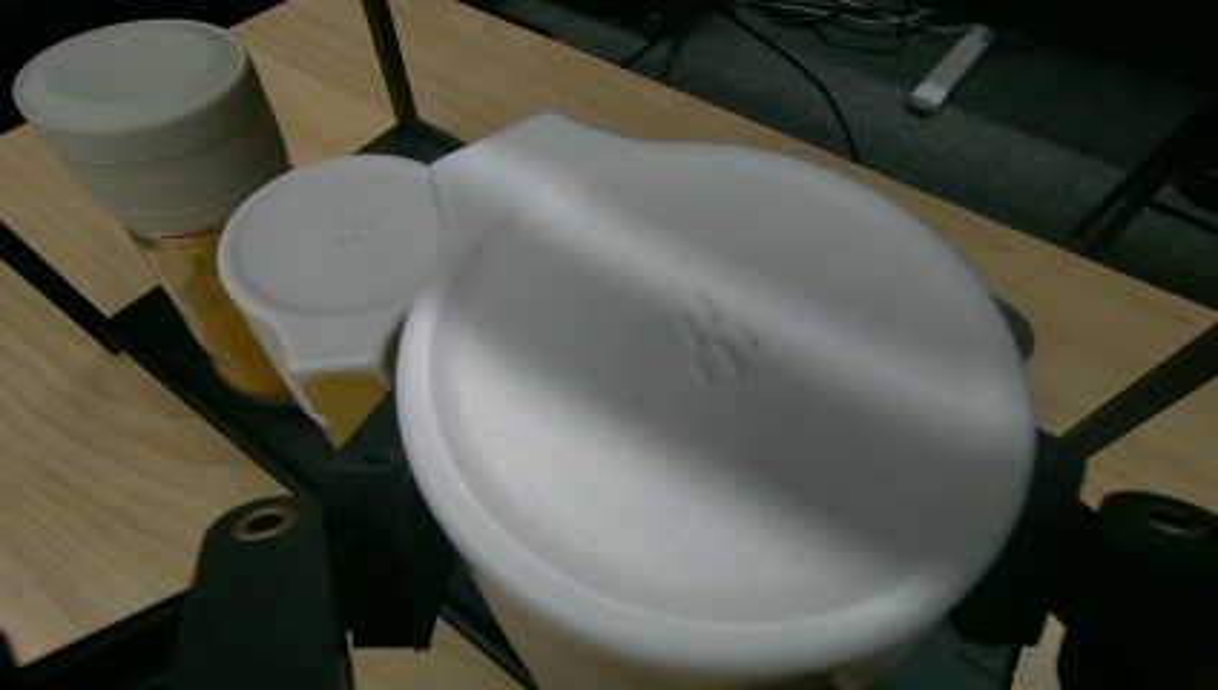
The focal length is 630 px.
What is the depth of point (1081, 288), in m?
0.338
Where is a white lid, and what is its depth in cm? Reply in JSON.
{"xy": [331, 237], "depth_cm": 14.8}
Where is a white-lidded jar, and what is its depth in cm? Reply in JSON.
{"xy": [142, 99], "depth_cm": 16.1}
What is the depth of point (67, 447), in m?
0.268
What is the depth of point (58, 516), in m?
0.250
